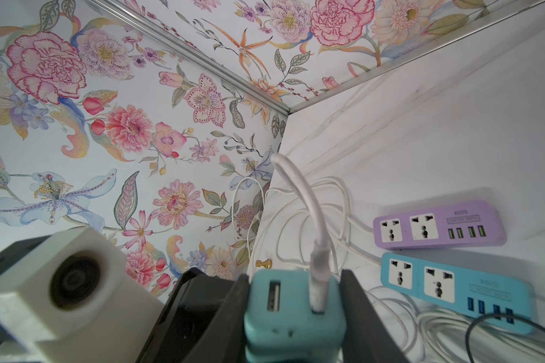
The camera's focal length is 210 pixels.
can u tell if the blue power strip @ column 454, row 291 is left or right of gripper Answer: Right, no doubt.
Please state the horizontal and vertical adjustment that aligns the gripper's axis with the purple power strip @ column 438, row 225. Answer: Shift 21.1 cm to the right and 10.3 cm down.
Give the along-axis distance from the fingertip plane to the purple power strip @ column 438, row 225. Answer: Roughly 16.5 cm.
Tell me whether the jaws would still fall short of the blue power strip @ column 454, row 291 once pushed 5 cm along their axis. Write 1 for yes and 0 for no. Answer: 1
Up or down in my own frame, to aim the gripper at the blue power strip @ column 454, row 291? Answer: In the gripper's own frame, the vertical direction toward the blue power strip @ column 454, row 291 is down.
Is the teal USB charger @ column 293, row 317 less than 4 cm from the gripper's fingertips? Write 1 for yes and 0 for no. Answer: 1
